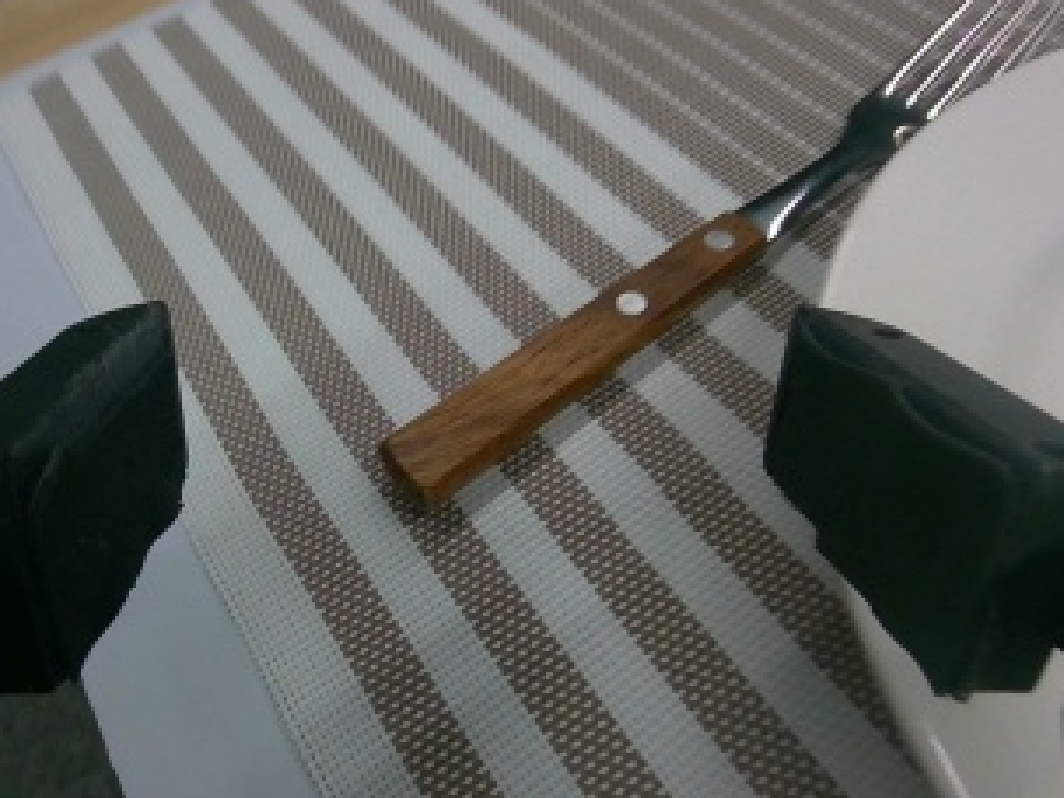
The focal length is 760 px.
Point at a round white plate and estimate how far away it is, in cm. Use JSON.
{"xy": [1002, 257], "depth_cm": 13.4}
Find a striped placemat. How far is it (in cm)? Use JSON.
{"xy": [369, 159], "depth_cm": 21.0}
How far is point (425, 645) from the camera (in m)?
0.14
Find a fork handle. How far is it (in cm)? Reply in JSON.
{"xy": [484, 421], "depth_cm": 14.8}
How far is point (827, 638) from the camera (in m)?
0.13
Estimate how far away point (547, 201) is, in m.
0.19
